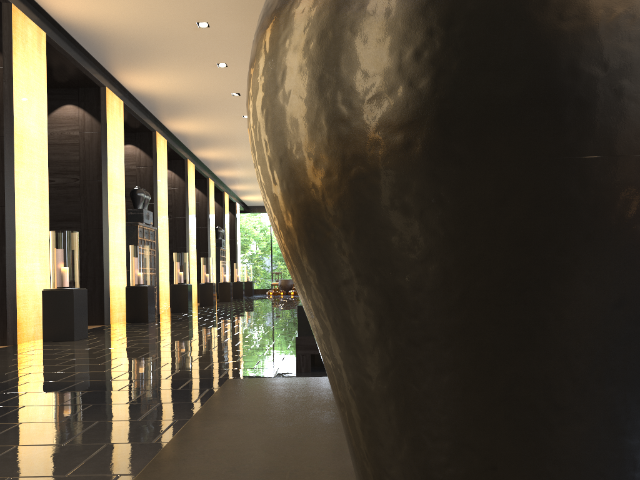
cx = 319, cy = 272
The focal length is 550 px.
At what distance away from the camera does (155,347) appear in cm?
612

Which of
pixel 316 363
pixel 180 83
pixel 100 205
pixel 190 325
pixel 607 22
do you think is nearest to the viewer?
pixel 607 22

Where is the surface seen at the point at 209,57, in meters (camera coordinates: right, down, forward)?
(-1.81, -3.53, 9.07)

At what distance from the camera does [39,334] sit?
7.24 metres

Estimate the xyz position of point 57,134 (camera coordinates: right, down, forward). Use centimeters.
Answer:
(-455, -239, 959)

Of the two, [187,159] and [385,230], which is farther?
[187,159]

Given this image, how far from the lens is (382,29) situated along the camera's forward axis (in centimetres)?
22

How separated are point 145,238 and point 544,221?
1198cm

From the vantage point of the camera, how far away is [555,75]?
7.8 inches

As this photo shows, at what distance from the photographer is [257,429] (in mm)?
756

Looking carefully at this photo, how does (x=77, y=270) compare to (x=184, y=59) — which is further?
(x=184, y=59)

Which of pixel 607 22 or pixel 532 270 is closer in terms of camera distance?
pixel 607 22

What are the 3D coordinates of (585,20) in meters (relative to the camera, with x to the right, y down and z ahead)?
(0.09, -0.09, 0.19)

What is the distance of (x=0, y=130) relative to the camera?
664 cm

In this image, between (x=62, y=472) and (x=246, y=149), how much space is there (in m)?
14.1

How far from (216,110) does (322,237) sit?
12.4 m

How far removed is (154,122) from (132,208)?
6.58ft

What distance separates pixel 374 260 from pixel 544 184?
0.26 ft

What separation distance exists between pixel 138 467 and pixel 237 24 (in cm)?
723

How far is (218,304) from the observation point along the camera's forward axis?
17.1 metres

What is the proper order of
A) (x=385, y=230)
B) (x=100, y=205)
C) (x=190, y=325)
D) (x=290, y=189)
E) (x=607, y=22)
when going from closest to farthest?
(x=607, y=22) < (x=385, y=230) < (x=290, y=189) < (x=190, y=325) < (x=100, y=205)

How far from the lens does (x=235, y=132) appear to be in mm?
13750

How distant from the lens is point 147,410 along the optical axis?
3104mm
